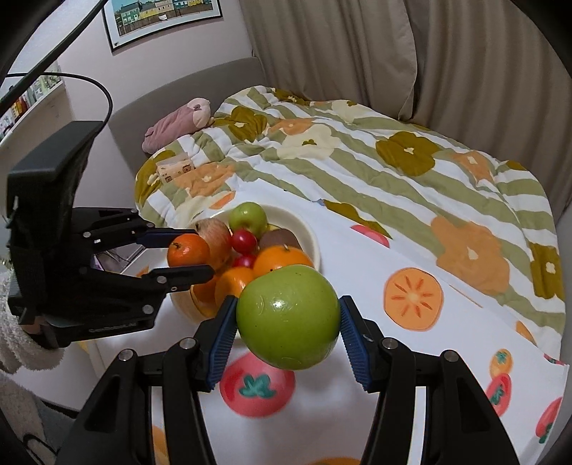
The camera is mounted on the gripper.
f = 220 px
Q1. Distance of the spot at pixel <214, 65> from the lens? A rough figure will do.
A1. ~96 cm.

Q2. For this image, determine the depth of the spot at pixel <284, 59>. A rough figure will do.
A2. ~105 cm.

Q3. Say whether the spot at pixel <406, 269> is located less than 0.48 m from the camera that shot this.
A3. Yep.

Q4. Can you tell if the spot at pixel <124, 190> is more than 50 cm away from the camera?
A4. Yep.

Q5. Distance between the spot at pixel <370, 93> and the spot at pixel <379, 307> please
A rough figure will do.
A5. ~115 cm.

